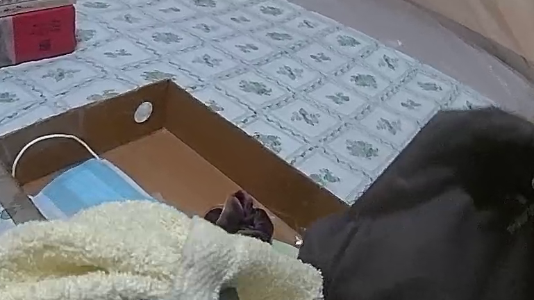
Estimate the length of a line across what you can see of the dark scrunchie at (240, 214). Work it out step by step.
True span ~ 5.1 cm
Edge pixels: (224, 205), (273, 232)
Span in pixels = sqrt((273 - 224)**2 + (232 - 205)**2) = 56 px
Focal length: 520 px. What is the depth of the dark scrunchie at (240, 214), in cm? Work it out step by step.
Distance = focal length * true span / span in pixels = 520 * 5.1 / 56 = 47.4 cm
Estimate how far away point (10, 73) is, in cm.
65.9
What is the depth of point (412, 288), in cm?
22.0
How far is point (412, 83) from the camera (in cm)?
83.0
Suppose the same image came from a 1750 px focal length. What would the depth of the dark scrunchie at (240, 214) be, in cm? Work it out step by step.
Distance = focal length * true span / span in pixels = 1750 * 5.1 / 56 = 159.4 cm
